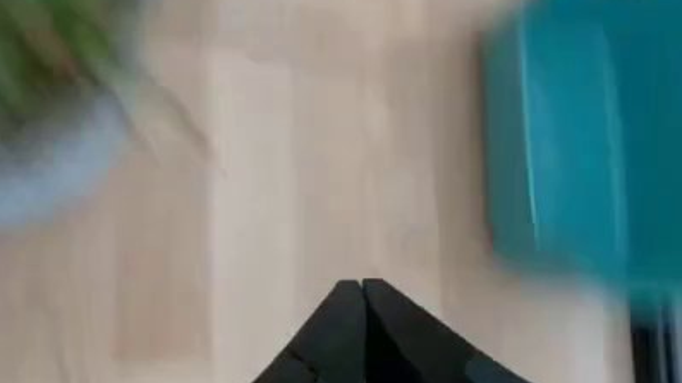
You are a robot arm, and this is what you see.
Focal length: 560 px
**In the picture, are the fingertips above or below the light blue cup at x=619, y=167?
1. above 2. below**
2

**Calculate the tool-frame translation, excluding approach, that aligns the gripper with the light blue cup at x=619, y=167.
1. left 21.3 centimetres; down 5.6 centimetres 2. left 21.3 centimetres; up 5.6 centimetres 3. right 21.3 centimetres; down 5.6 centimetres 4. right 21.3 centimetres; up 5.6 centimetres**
3

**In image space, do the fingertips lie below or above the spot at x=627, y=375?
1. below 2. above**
2

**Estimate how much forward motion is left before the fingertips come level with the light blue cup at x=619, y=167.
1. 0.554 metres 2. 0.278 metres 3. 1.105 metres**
2

